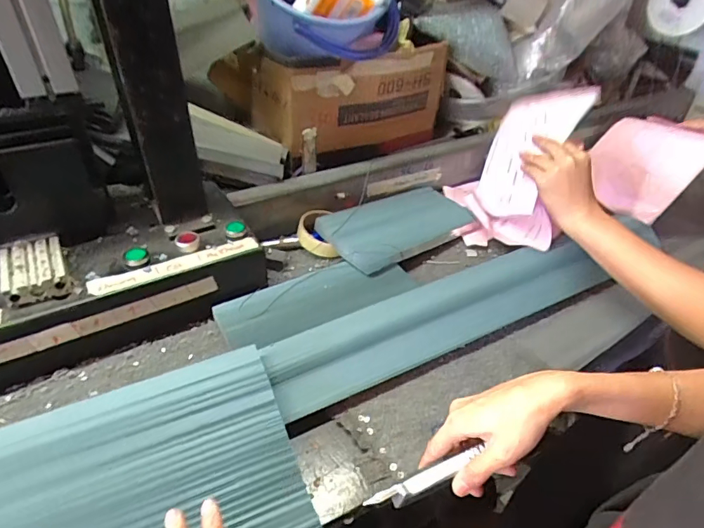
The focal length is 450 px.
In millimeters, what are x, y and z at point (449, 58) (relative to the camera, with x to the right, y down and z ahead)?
(179, -378, 838)

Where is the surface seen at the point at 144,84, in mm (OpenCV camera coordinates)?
(-225, -194, 493)

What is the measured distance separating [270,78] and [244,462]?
601 millimetres

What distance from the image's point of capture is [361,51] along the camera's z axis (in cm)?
68.6

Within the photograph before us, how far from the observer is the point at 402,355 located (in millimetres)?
527

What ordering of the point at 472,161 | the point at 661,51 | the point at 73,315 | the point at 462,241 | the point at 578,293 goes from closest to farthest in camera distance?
the point at 73,315
the point at 578,293
the point at 462,241
the point at 472,161
the point at 661,51

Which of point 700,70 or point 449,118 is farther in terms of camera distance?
point 700,70

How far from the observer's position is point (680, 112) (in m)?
1.082

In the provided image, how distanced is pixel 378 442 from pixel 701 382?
28.5cm

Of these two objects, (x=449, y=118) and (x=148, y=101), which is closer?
(x=148, y=101)

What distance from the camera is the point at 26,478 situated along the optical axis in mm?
373

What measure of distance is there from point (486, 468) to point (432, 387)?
0.496 ft

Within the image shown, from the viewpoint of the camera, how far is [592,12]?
2.624ft

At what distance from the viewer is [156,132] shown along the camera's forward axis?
1.720 feet

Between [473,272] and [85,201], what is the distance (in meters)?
0.499

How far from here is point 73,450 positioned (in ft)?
1.281

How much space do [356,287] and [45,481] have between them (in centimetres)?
38.1

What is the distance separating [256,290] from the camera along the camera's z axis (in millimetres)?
594

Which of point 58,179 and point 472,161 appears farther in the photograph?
point 472,161

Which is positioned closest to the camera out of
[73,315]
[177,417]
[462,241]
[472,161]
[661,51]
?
[177,417]

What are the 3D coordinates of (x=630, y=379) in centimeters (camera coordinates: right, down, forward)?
(22.9, 9.5, 37.4)

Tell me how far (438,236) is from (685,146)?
1.302 feet

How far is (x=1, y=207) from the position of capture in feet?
1.645
